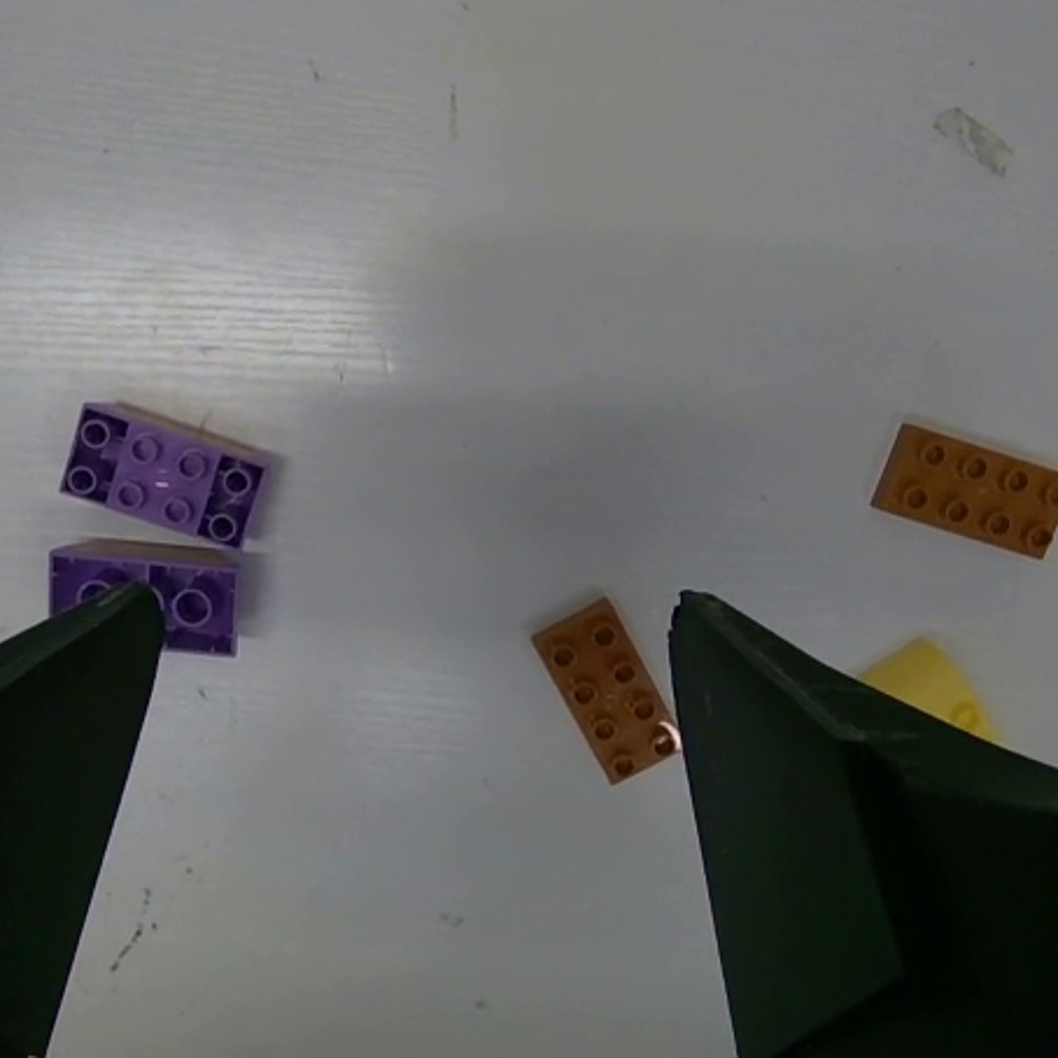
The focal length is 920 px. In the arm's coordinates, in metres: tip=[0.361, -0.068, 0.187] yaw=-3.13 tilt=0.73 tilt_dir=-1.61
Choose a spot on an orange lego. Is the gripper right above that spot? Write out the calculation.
Orange lego: pixel (954, 485)
Going straight down, the gripper lands at: (402, 478)
Offset right in the picture ≈ 0.193 m
Offset up in the picture ≈ 0.000 m
Picture right, in the arm's axes = (cos(yaw), sin(yaw)) = (cos(-3.13), sin(-3.13)) = (-1.000, -0.012)
Picture up, in the arm's axes = (-sin(yaw), cos(yaw)) = (0.012, -1.000)
Move = offset right × picture right + offset up × picture up = 0.193 × (-1.000, -0.012) + 0.000 × (0.012, -1.000) = (-0.193, -0.002) m
New position = tip + move = (0.361, -0.068) + (-0.193, -0.002) = (0.168, -0.070) m
Length of the move = √((-0.193)² + (-0.002)²) = 0.193 m
Lined up (within 0.02 m)? 0.193 ≥ 0.02, so no
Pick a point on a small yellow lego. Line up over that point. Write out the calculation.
Small yellow lego: pixel (917, 674)
Going straight down, the gripper lands at: (402, 478)
Offset right in the picture ≈ 0.189 m
Offset up in the picture ≈ -0.071 m
Picture right, in the arm's axes = (cos(yaw), sin(yaw)) = (cos(-3.13), sin(-3.13)) = (-1.000, -0.012)
Picture up, in the arm's axes = (-sin(yaw), cos(yaw)) = (0.012, -1.000)
Move = offset right × picture right + offset up × picture up = 0.189 × (-1.000, -0.012) + (-0.071) × (0.012, -1.000) = (-0.190, 0.069) m
New position = tip + move = (0.361, -0.068) + (-0.190, 0.069) = (0.171, 0.001) m
Length of the move = √((-0.190)² + 0.069²) = 0.202 m
Lined up to begin with (within 0.02 m)? 0.202 ≥ 0.02, so no
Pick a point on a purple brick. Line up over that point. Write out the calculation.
Purple brick: pixel (166, 474)
Going straight down, the gripper lands at: (402, 478)
Offset right in the picture ≈ -0.078 m
Offset up in the picture ≈ 0.004 m
Picture right, in the arm's axes = (cos(yaw), sin(yaw)) = (cos(-3.13), sin(-3.13)) = (-1.000, -0.012)
Picture up, in the arm's axes = (-sin(yaw), cos(yaw)) = (0.012, -1.000)
Move = offset right × picture right + offset up × picture up = -0.078 × (-1.000, -0.012) + 0.004 × (0.012, -1.000) = (0.078, -0.003) m
New position = tip + move = (0.361, -0.068) + (0.078, -0.003) = (0.439, -0.071) m
Length of the move = √(0.078² + (-0.003)²) = 0.078 m
Lined up to begin with (within 0.02 m)? 0.078 ≥ 0.02, so no
